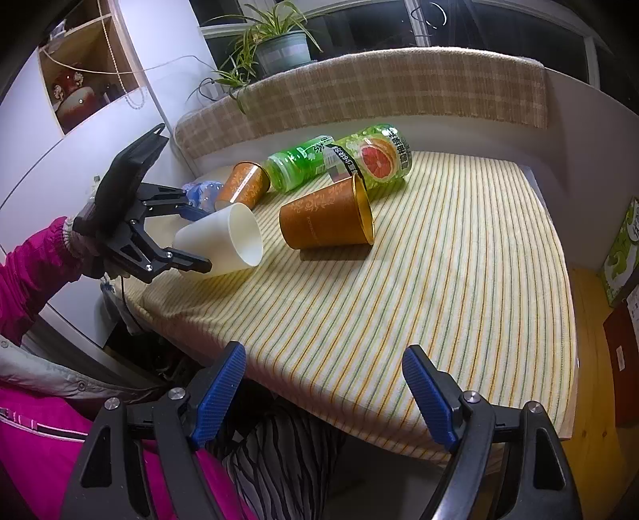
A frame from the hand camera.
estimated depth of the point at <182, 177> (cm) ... 67.0
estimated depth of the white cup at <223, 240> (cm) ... 22.2
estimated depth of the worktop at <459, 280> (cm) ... 19.7
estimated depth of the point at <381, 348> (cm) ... 18.1
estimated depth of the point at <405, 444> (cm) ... 15.7
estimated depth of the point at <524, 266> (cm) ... 18.1
